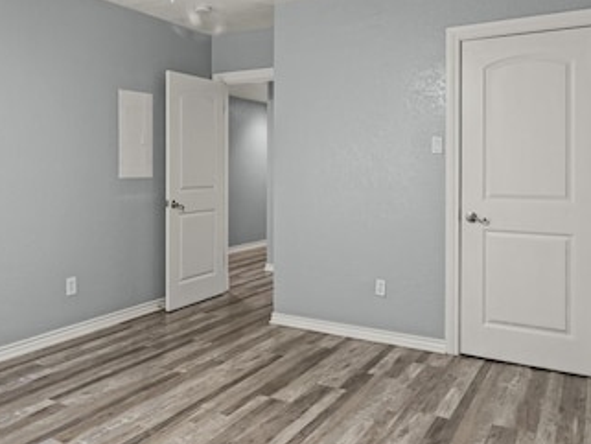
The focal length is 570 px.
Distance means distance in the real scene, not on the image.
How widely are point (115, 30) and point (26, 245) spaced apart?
6.06 feet

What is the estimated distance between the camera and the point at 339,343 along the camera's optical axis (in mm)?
4177

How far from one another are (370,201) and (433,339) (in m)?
1.03

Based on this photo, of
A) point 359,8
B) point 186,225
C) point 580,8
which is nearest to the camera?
point 580,8

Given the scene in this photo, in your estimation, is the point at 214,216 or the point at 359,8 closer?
the point at 359,8

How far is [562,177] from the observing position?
3586 mm

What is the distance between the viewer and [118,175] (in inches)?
175

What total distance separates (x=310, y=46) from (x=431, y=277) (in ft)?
6.33

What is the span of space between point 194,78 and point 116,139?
3.23ft

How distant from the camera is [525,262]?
12.3 feet

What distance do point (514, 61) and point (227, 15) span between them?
2355 mm

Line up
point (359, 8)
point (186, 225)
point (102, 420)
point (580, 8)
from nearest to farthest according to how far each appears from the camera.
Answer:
point (102, 420), point (580, 8), point (359, 8), point (186, 225)

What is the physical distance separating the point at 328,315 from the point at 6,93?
9.18ft

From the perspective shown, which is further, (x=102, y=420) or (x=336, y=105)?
(x=336, y=105)

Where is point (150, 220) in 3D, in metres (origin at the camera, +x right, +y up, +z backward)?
(-1.27, 0.02, -4.80)

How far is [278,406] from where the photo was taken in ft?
9.97

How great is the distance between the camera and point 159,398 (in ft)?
10.1

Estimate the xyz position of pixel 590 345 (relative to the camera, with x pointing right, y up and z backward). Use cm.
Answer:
(172, -71, -359)

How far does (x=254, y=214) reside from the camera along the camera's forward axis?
9241mm

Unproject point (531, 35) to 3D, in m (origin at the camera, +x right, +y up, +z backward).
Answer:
(1.45, 1.16, -3.60)

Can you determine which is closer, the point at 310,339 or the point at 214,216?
the point at 310,339

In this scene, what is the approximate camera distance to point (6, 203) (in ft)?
11.7

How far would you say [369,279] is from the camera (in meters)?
4.24
